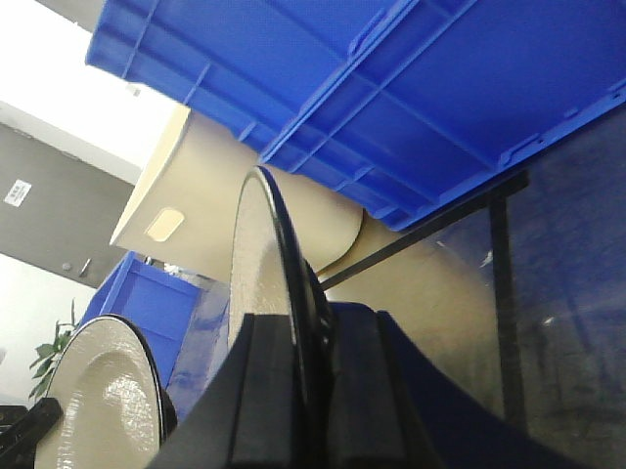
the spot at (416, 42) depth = 11.6 inches.
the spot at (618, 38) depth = 11.3 inches.
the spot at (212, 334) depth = 33.1 inches.
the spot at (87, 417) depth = 15.4 inches.
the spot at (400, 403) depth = 3.2 inches.
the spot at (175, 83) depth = 15.0 inches.
